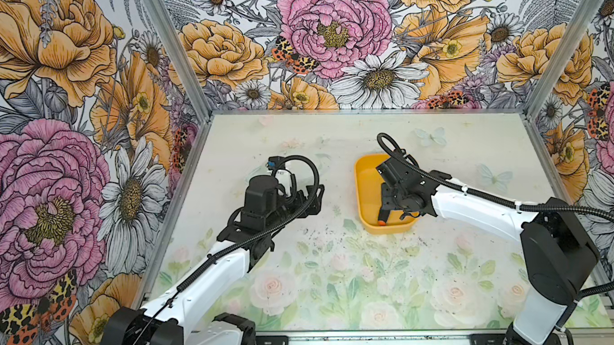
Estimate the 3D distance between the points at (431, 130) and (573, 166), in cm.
44.4
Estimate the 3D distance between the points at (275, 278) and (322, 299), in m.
0.131
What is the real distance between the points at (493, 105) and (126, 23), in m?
1.176
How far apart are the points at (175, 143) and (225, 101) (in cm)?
24.1
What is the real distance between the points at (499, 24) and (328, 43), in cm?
51.7
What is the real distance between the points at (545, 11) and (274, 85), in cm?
87.3
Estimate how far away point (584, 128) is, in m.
1.003
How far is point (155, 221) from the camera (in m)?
0.970
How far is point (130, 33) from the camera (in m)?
0.869
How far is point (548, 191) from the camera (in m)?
1.043
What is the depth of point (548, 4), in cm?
97.3
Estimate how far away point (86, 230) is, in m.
0.722
